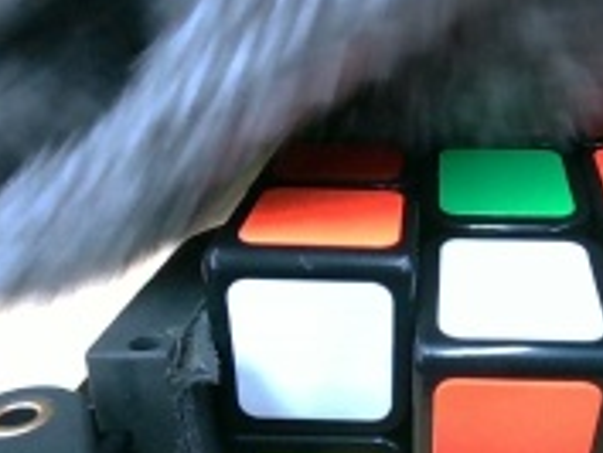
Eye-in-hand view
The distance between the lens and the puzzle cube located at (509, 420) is 73mm.
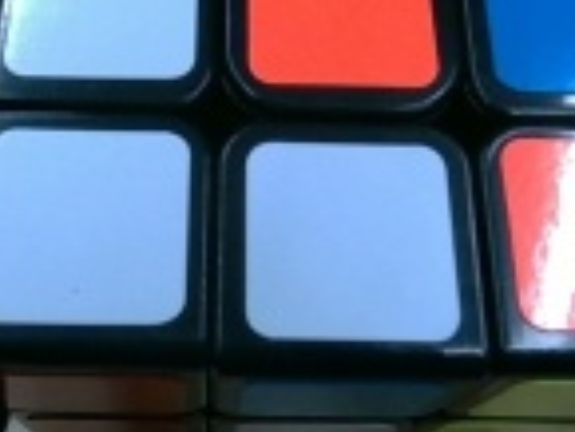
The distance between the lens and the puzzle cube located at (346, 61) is 70mm.
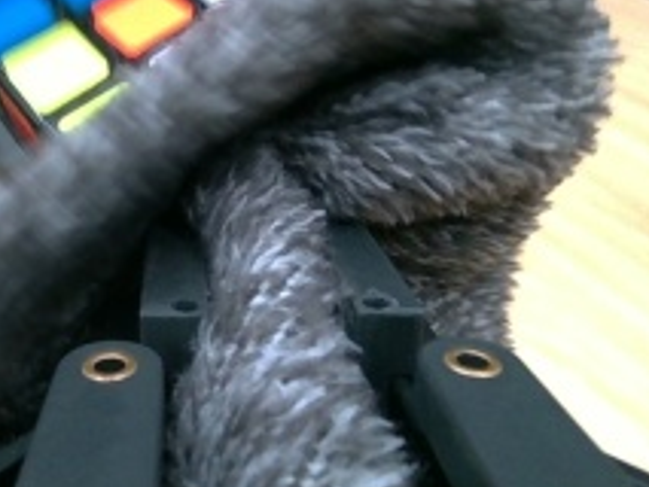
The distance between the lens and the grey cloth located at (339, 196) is 93mm.
